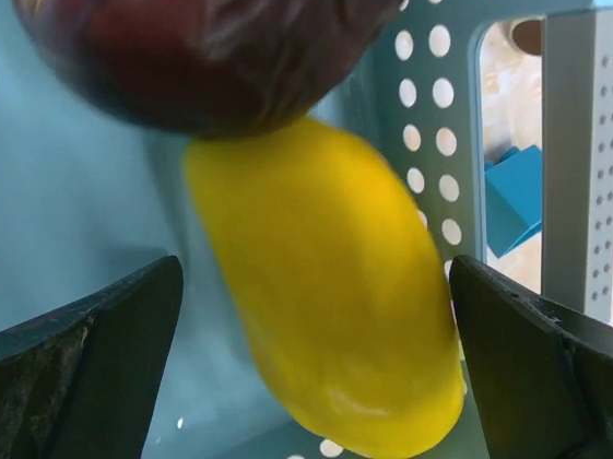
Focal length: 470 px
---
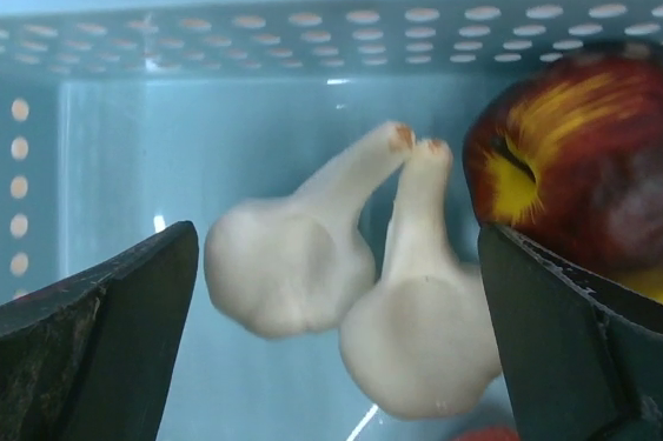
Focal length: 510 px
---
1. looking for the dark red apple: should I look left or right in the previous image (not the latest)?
left
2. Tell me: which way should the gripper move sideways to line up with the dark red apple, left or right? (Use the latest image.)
right
